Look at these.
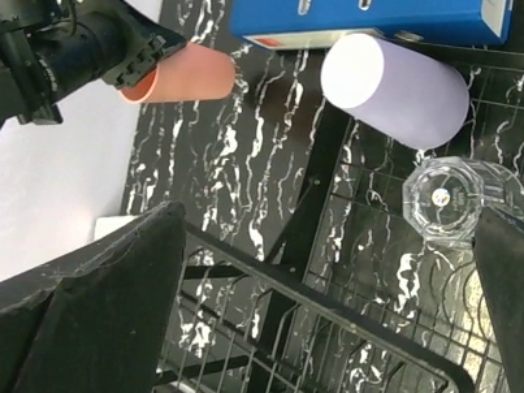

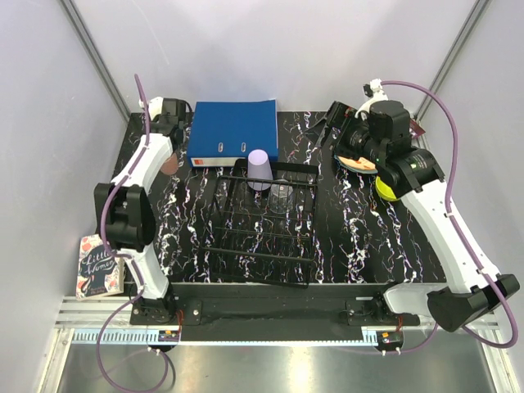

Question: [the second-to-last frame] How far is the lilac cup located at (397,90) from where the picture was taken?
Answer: 15.5 inches

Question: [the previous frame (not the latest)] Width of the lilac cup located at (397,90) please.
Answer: 2.8 inches

